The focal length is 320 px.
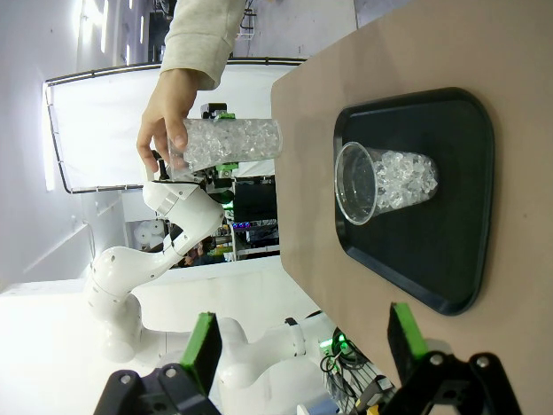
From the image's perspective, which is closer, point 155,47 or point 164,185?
point 164,185

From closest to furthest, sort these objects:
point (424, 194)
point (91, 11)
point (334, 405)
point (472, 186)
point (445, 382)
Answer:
point (445, 382), point (472, 186), point (424, 194), point (334, 405), point (91, 11)

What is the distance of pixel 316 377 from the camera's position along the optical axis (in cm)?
213.3

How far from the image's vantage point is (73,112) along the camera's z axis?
2161 mm

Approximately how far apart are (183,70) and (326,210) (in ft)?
1.327

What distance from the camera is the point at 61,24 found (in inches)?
103.35

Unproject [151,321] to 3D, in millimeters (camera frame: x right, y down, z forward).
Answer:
(-753, 677, 1711)

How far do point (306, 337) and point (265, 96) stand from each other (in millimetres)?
2020

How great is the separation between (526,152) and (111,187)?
2686 mm

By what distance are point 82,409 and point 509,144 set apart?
102.57 inches

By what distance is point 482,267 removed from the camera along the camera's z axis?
0.279m

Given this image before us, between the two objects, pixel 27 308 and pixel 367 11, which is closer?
pixel 27 308

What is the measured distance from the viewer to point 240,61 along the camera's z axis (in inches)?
90.92

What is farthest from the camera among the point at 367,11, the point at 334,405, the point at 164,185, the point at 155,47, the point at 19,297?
the point at 155,47

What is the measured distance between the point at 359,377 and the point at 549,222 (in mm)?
721

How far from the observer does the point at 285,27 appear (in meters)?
3.093

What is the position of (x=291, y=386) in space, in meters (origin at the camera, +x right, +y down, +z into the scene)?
(0.106, 1.315, 2.079)

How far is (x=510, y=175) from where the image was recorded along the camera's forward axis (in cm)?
24.9

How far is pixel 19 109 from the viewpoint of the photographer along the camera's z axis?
2.034 meters

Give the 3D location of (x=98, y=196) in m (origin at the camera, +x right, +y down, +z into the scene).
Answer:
(-2.696, -0.184, 4.292)

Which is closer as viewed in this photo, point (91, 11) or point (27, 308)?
point (27, 308)

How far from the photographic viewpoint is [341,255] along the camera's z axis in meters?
0.617

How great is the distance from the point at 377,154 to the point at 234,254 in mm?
2856
